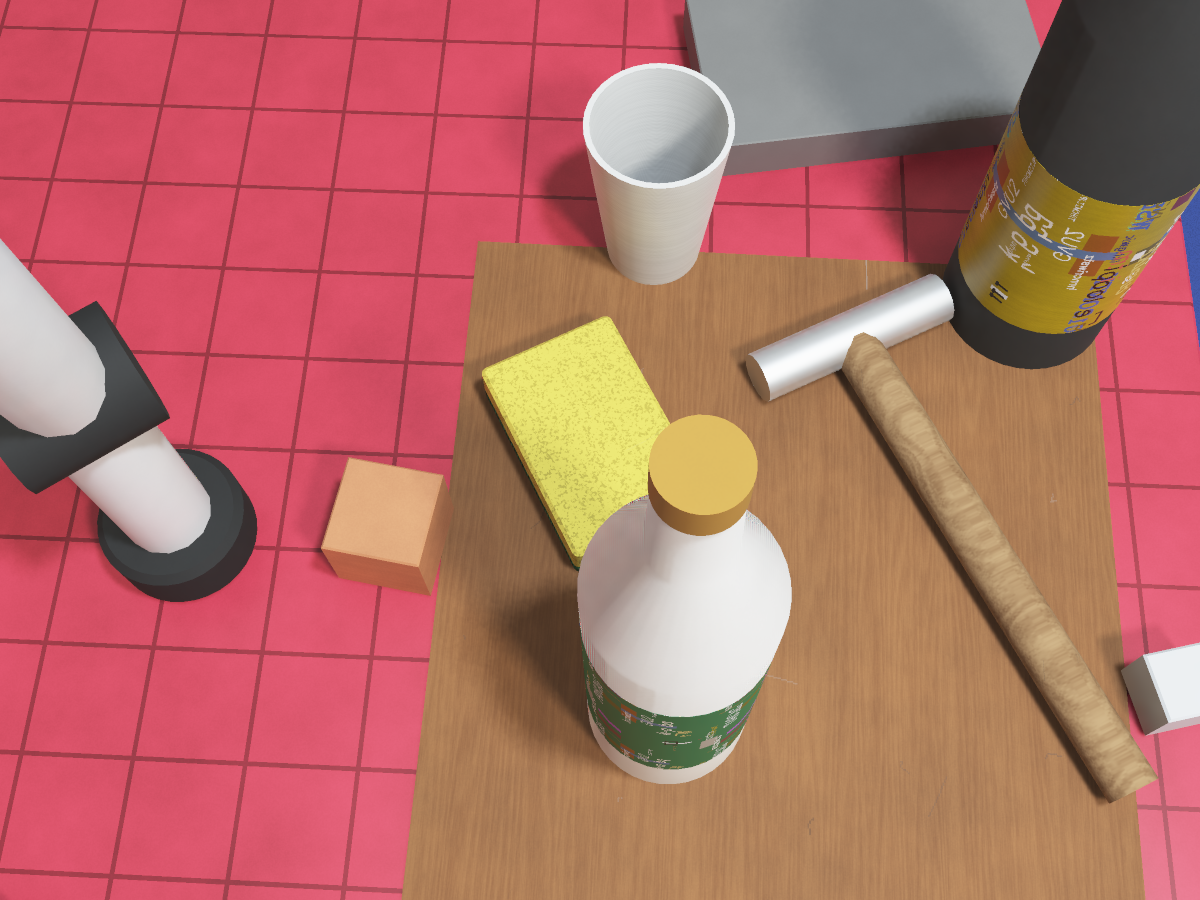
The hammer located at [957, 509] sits 0.66 meters from the camera.
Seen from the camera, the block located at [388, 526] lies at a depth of 0.64 meters.
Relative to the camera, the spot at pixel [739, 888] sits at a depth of 0.61 meters.
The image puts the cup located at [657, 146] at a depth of 0.71 meters.
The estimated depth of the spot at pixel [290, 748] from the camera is 0.64 meters.
